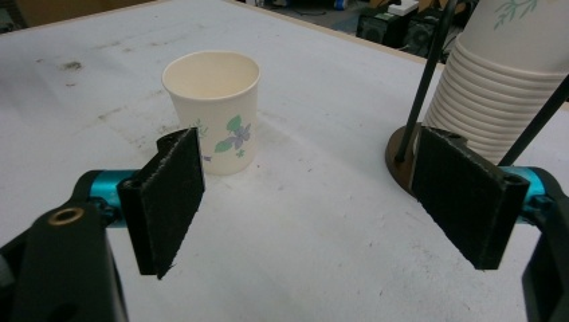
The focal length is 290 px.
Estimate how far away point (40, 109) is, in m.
0.31
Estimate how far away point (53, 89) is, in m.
0.34
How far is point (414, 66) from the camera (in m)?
0.40
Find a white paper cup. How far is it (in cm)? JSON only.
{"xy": [210, 78], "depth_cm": 24.2}
